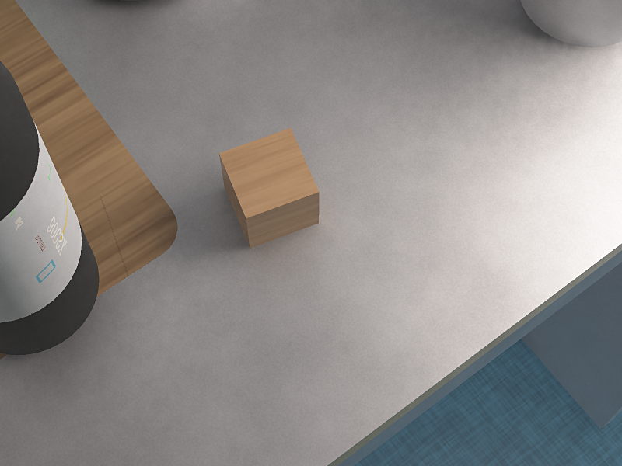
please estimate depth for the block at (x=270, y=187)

About 46.5 cm from the camera.

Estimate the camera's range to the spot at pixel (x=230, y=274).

Close to 48.4 cm.

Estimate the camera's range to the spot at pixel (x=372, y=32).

Roughly 52.9 cm from the viewpoint.

